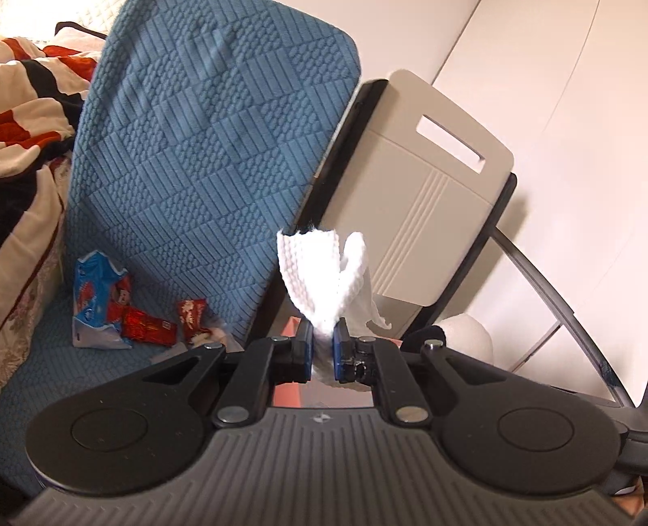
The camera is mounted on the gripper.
Range to the spot at (230, 171)?
Approx. 15.0 inches
When you look at this picture and think about how far things are from the camera, which would you say is nearer, the white textured cloth at (320, 275) or the blue quilted cushion at (211, 154)?
The white textured cloth
From the camera's viewpoint, is the spot at (341, 34) closer in than the plush at (466, 336)? Answer yes or no.
No
How far from the camera would you say the spot at (375, 141) is?
Approx. 15.6 inches
the depth at the spot at (546, 202)?
Approx. 20.9 inches
25 inches — is the spot at (329, 49) closer than that to the camera? Answer yes or no.
Yes
Depth check: is the spot at (153, 27) in front of the spot at (399, 222) from the camera's point of view? Answer yes or no.
Yes
How long would a straight line from the blue quilted cushion at (211, 154) to the white textured cloth at (320, 275) be?
Approx. 11.5 inches
